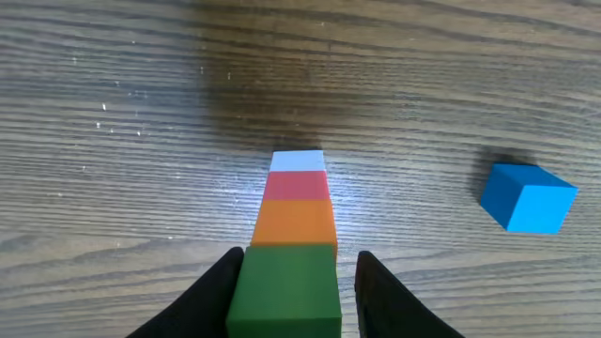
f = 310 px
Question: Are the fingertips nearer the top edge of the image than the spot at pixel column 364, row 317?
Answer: yes

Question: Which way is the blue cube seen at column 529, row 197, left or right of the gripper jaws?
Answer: right

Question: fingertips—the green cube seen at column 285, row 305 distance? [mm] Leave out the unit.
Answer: 30

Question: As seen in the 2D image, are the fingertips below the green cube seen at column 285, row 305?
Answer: no

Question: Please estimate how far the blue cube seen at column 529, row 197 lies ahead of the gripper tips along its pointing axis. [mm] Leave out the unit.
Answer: 49

